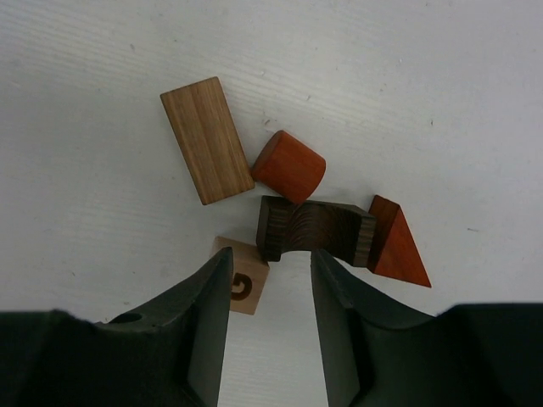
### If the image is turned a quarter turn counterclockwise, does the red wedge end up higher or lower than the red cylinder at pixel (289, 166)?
Higher.

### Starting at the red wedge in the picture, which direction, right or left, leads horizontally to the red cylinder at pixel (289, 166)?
Left.

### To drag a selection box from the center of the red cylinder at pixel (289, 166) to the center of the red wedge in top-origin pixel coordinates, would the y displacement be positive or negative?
Positive.

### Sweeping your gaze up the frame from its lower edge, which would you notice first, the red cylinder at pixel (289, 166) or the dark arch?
The dark arch.

